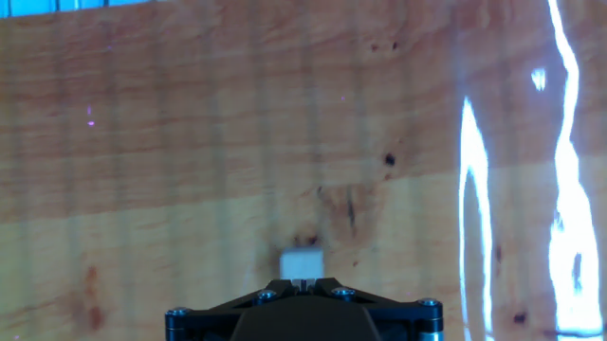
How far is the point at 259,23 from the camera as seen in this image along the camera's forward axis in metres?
0.35

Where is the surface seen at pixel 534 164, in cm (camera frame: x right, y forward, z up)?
(18.7, 35.5, 1.0)

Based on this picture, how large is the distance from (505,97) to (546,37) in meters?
0.06

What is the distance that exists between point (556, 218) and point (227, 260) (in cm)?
27.3

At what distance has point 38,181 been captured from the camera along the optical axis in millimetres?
347

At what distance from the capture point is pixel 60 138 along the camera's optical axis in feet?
1.14

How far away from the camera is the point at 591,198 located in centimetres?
35.5

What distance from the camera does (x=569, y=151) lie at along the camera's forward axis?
0.35m

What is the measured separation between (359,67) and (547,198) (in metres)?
0.19

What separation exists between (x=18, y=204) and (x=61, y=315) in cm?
9.7

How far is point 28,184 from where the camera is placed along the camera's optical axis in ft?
1.14

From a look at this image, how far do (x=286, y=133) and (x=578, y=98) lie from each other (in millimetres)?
243

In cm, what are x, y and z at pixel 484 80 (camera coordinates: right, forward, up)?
(14.6, 35.4, 8.0)

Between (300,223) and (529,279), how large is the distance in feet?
0.64

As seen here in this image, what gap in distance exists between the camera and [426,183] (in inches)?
13.88

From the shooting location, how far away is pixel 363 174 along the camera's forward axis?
0.35 metres

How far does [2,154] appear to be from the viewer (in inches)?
13.64

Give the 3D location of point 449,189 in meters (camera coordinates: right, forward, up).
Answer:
(0.117, 0.353, -0.011)
